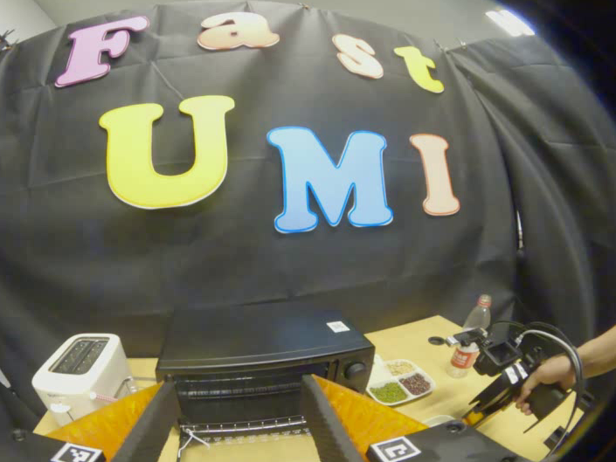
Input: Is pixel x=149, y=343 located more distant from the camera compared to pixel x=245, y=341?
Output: Yes.
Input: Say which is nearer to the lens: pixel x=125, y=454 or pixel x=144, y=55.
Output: Pixel x=125, y=454.
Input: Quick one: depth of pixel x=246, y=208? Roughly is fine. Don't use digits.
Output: Sixty-seven centimetres.
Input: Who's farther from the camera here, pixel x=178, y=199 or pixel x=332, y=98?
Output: Pixel x=332, y=98.
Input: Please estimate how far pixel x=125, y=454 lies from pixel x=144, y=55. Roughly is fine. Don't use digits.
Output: Ninety-three centimetres.
